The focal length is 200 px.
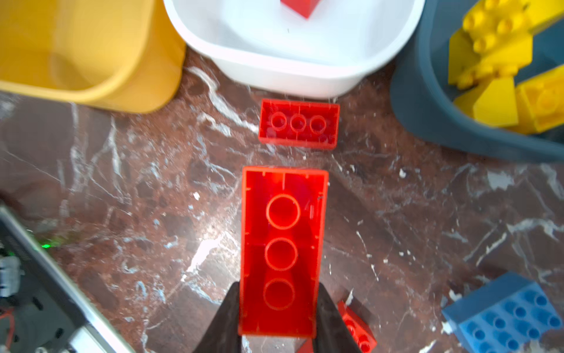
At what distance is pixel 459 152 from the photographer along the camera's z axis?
0.562ft

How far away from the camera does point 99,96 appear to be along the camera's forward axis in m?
0.132

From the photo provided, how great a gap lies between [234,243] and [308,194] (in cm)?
12.8

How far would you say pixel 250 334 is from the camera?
0.248ft

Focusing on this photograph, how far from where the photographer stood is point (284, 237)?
78 mm

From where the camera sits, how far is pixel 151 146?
198mm

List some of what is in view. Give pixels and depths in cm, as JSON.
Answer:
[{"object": "white container", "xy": [293, 66], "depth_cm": 11.9}, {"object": "upturned red lego", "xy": [298, 124], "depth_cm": 16.8}, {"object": "held red lego", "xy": [282, 253], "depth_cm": 8.1}, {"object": "blue lego", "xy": [503, 312], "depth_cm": 14.8}]

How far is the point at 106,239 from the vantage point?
0.658 feet

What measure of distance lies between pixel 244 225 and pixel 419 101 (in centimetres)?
13.0

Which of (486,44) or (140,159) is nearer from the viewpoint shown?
(486,44)

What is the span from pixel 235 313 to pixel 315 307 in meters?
0.029

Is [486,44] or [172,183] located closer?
[486,44]

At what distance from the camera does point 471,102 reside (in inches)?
5.66

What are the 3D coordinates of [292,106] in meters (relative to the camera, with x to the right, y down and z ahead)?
(0.015, -0.055, 0.162)

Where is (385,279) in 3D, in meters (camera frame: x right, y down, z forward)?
(0.097, 0.084, 0.175)

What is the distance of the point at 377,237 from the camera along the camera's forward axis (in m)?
0.176

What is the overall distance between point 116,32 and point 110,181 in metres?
0.141

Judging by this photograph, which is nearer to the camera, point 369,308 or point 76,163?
point 369,308
